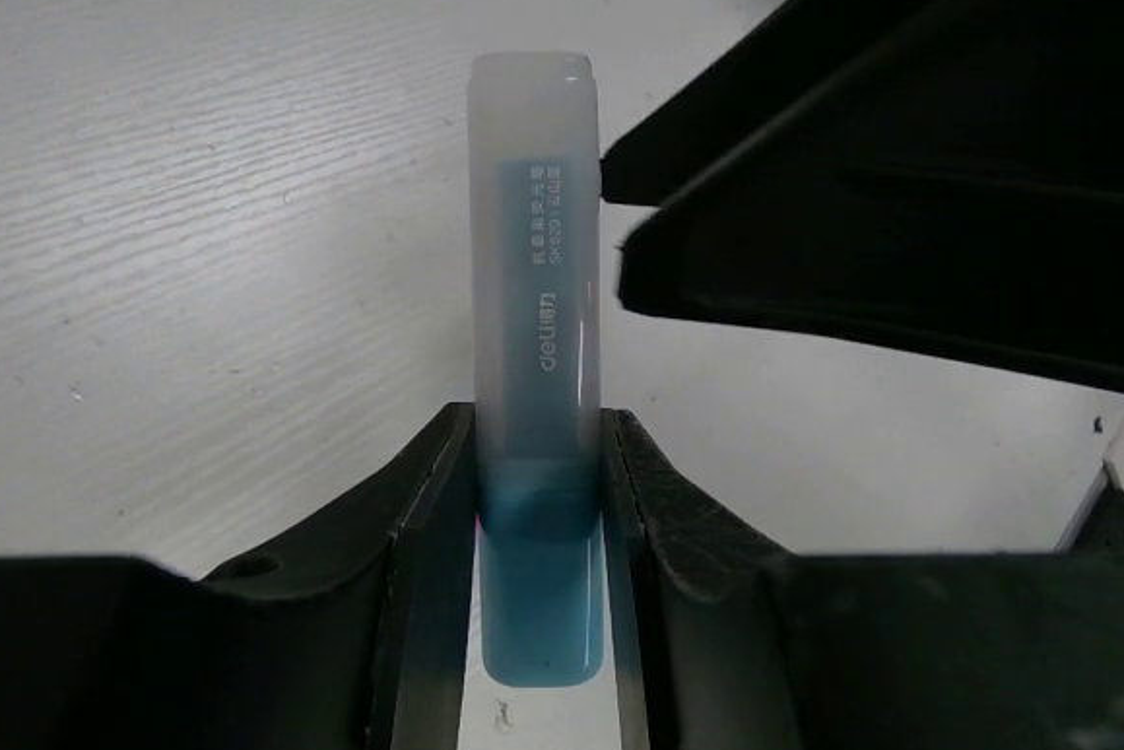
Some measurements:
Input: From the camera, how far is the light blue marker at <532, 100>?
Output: Roughly 13.2 cm
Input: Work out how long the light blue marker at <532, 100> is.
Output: Roughly 11.6 cm
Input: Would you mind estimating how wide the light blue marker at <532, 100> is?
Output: Roughly 2.2 cm
